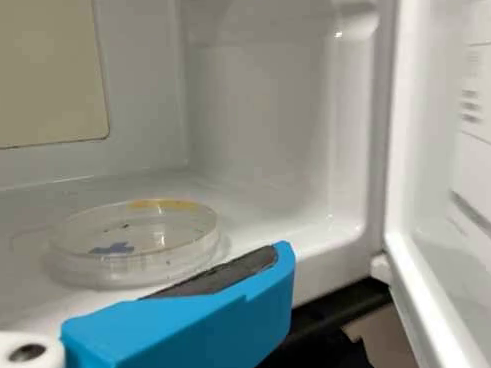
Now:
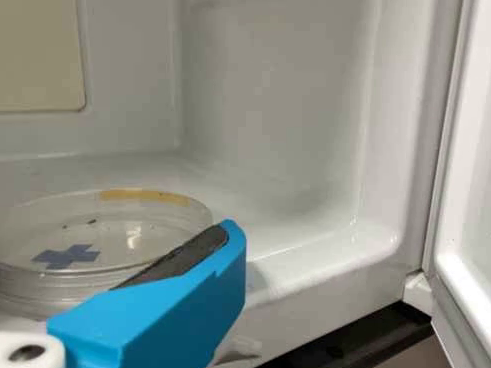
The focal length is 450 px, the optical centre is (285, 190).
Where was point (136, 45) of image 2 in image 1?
[150, 85]
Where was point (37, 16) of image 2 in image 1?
[72, 63]
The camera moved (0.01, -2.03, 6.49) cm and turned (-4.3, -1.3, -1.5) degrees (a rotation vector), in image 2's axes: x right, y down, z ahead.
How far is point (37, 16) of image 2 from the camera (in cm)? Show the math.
Same point in image 1: (72, 63)
Lens distortion: small
Corrected for the turn = (72, 63) rotated by (4.3, 1.3, 1.5) degrees = (83, 22)
Disparity in x = 83 - 37 = 46 px
Pixels from centre = 83 - 285 = -202 px
Depth = (focal length * move right - pixels from centre * move ahead) / disparity = (450 * 0.01 - (-202) * 6.49) / 46 = (4.5 - (-1310.98)) / 46 = 1315.48 / 46 = 28.6 cm
